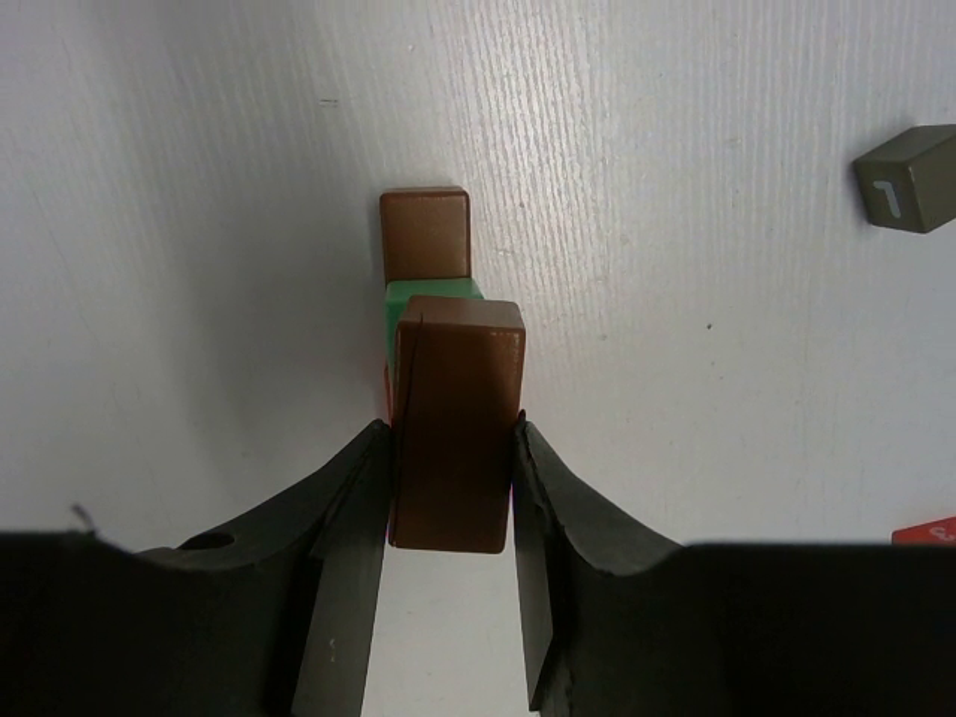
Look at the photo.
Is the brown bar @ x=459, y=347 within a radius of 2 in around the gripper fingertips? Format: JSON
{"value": true}
